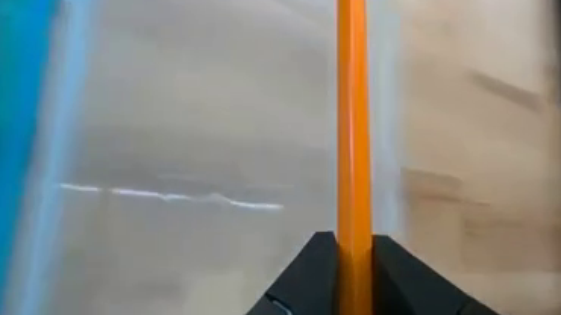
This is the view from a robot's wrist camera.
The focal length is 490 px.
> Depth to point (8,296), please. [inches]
6.3
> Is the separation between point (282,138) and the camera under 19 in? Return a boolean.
true
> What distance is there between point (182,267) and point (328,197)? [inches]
3.3
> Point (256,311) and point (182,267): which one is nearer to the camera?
point (256,311)
